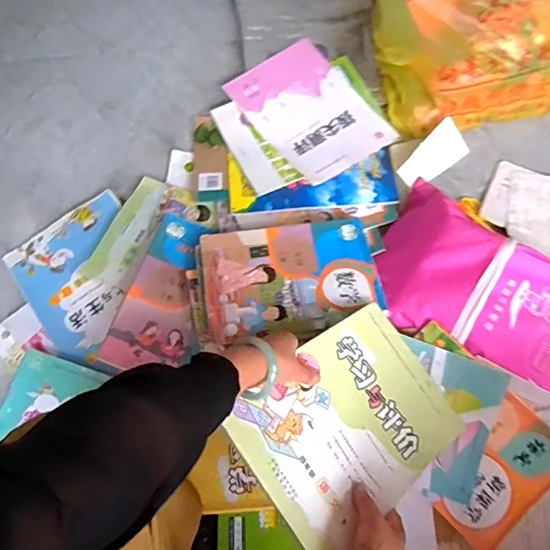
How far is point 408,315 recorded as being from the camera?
711 millimetres

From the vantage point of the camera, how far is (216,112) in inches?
36.04

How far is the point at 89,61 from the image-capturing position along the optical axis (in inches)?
39.10

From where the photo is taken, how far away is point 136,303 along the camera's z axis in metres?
0.743

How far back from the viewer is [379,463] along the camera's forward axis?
595mm

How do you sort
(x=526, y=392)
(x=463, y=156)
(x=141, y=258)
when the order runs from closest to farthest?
(x=526, y=392) < (x=141, y=258) < (x=463, y=156)

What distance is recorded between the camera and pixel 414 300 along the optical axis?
0.713m

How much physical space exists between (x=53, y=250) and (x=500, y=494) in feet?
2.516

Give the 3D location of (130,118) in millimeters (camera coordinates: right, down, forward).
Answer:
(-271, -294, 957)

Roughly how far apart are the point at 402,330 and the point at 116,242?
0.471 meters

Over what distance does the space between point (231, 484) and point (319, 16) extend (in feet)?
2.886

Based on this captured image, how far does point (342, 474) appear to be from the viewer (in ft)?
1.826

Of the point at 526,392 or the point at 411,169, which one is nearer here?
the point at 526,392

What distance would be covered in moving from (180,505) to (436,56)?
2.616 ft

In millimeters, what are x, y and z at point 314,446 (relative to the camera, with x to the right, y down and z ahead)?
(45, 193, 557)

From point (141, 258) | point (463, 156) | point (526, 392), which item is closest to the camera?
point (526, 392)

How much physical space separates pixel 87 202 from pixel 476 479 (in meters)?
0.744

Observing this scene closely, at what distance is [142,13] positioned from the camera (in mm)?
1040

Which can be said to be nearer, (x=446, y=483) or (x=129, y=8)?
(x=446, y=483)

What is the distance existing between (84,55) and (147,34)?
5.14 inches

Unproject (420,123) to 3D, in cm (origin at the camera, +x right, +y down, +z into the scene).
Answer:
(26.0, -26.9, 88.8)

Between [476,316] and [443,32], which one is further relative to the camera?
[443,32]

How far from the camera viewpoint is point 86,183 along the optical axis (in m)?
0.879
